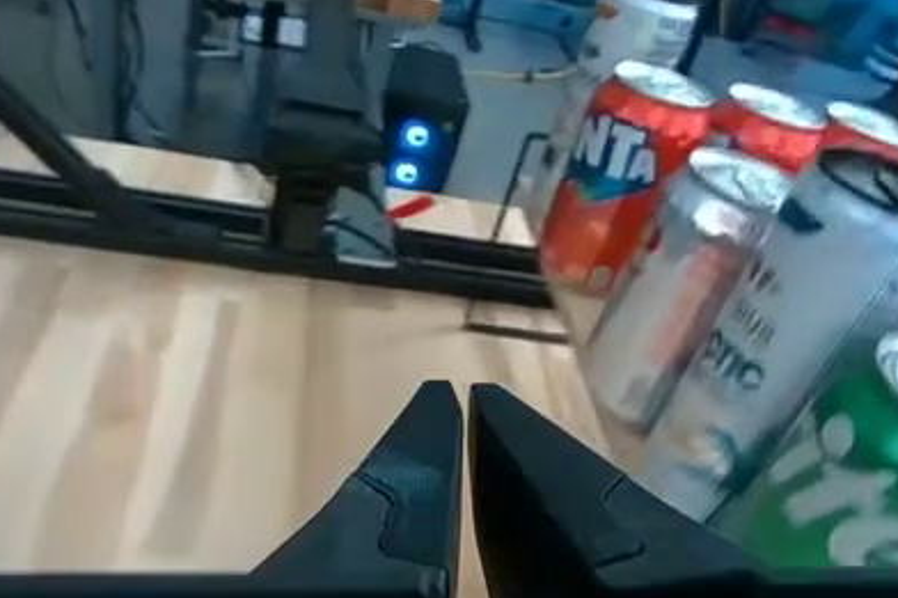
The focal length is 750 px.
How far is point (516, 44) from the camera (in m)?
4.043
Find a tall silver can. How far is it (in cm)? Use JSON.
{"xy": [725, 193], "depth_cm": 29.1}
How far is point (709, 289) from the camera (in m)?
0.301
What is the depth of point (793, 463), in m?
0.225
